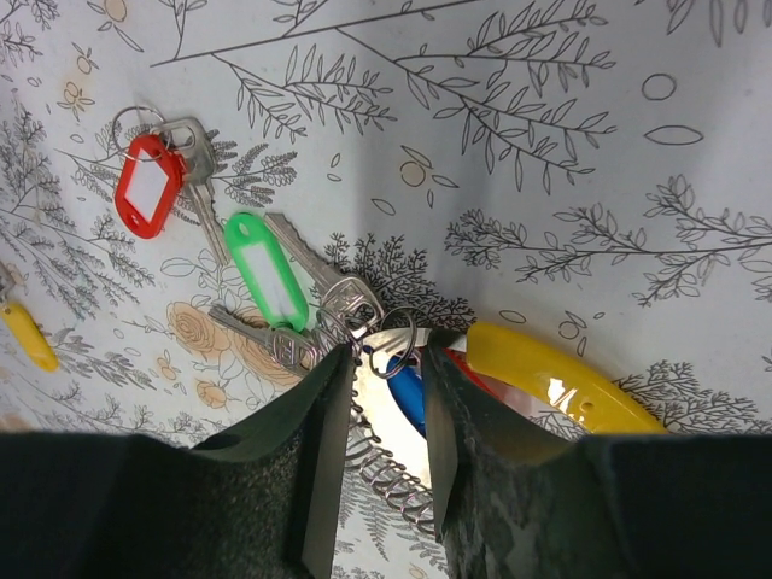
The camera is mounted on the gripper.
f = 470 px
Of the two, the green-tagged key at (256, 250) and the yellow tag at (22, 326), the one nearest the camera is the green-tagged key.
